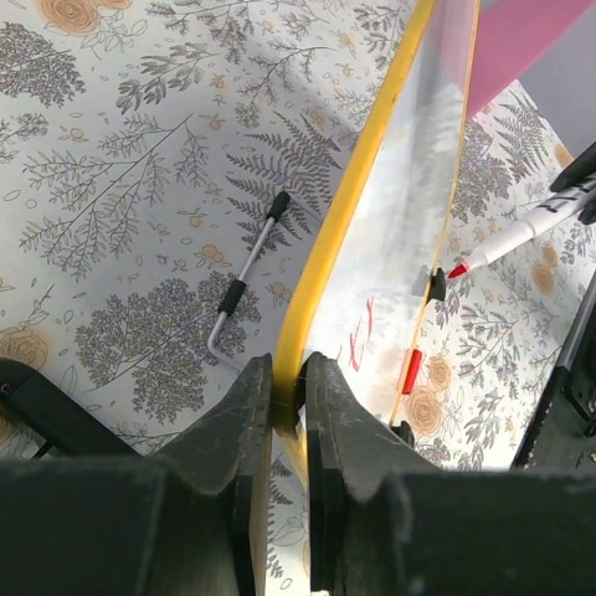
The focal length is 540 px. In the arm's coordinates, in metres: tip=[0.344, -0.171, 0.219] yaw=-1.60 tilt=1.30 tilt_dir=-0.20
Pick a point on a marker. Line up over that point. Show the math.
Marker: at (565, 204)
Spot straight below the gripper: (117, 446)
Offset right in the picture ≈ 0.101 m
Offset up in the picture ≈ 0.071 m
Picture right, in the arm's axes = (cos(yaw), sin(yaw)) = (cos(-1.60), sin(-1.60)) = (-0.029, -1.000)
Picture up, in the arm's axes = (-sin(yaw), cos(yaw)) = (1.000, -0.029)
Move = offset right × picture right + offset up × picture up = 0.101 × (-0.029, -1.000) + 0.071 × (1.000, -0.029) = (0.068, -0.103) m
Target = tip + move = (0.344, -0.171) + (0.068, -0.103) = (0.412, -0.274) m
Distance to move = √(0.068² + (-0.103)²) = 0.123 m
Lined up already (within 0.02 m)? 0.123 ≥ 0.02, so no
